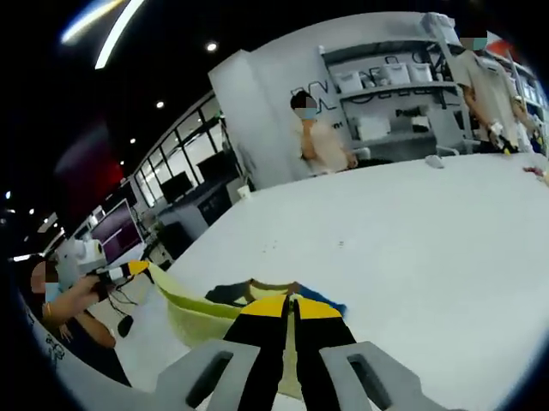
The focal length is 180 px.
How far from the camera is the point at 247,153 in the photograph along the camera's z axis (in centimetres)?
264.0

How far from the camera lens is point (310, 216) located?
0.64 meters

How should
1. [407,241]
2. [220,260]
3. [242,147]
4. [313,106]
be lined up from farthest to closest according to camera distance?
[242,147], [313,106], [220,260], [407,241]

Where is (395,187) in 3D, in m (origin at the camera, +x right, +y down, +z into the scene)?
(0.414, -0.095, 0.582)

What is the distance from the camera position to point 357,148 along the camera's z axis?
63.51 inches

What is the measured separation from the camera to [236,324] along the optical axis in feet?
0.24

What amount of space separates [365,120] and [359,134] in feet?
0.65

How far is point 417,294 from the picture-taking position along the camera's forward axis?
0.23 metres

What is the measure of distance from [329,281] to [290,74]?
9.000 ft

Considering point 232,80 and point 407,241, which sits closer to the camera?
point 407,241

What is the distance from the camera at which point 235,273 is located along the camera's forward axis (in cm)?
49.3

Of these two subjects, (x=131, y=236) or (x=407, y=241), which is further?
(x=131, y=236)

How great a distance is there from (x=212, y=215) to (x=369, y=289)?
2308 millimetres

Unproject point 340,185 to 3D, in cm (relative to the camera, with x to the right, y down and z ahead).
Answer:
(25.5, -12.6, 77.8)

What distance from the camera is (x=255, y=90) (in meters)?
2.15

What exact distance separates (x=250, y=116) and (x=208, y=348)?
2771 mm

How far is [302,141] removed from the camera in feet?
4.87
